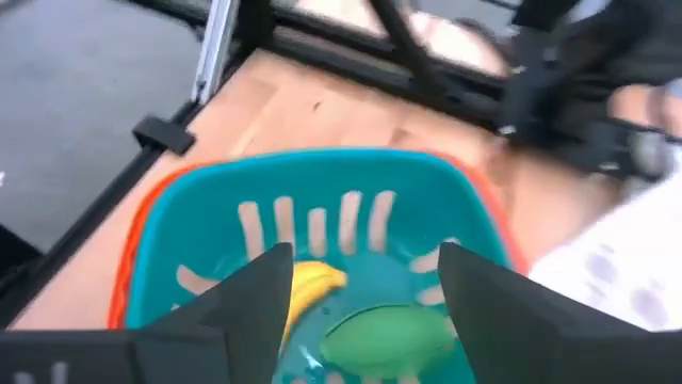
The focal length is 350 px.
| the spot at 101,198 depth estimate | 31 cm |
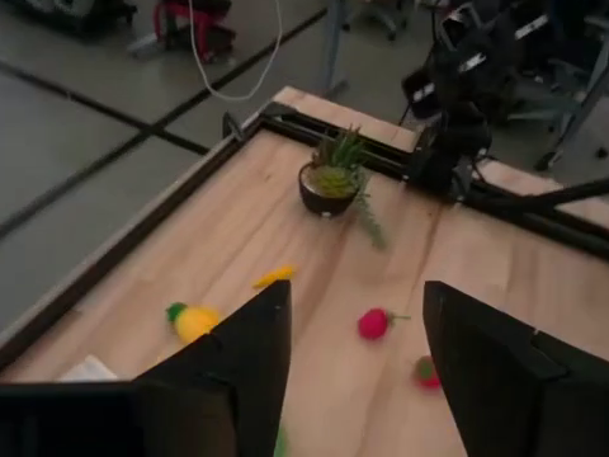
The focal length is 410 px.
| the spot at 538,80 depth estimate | 257 cm |
